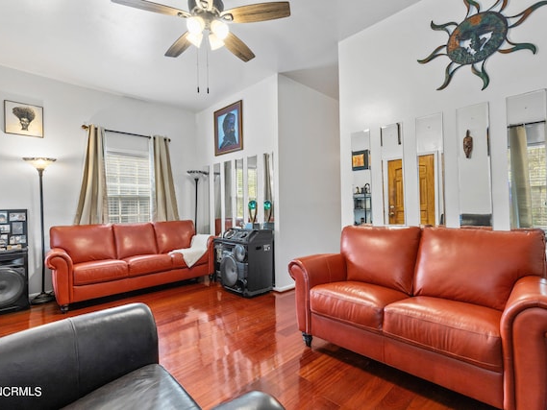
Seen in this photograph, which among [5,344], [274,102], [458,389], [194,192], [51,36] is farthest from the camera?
[194,192]

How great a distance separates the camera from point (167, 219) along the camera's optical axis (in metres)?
4.65

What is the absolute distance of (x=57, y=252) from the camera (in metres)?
3.05

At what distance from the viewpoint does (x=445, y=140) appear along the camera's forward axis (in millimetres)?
2388

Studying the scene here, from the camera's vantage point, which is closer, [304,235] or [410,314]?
[410,314]

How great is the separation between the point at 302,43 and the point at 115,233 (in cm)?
343

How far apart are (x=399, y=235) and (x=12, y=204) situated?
4.38 metres

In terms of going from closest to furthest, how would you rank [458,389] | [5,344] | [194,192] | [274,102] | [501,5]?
[5,344]
[458,389]
[501,5]
[274,102]
[194,192]

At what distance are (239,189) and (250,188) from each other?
0.78 feet

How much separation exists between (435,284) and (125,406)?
1.97m

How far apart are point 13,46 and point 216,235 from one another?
3394 mm

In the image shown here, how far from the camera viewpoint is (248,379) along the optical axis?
6.06 ft

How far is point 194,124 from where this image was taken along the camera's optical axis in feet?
17.3

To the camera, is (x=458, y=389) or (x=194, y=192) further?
(x=194, y=192)

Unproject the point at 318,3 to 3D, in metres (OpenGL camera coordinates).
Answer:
(0.39, 1.77, -2.47)

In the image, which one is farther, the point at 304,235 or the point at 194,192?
the point at 194,192

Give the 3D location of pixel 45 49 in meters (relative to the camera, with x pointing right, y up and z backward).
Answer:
(-2.49, 1.70, -2.96)

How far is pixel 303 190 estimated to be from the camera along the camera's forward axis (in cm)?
408

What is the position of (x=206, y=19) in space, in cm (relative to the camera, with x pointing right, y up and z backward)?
(-48, 131, -196)

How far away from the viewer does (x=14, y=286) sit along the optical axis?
3.00 m

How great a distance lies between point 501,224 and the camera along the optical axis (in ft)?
7.03

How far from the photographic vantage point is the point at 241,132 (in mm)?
4316

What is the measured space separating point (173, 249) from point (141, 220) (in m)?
0.83
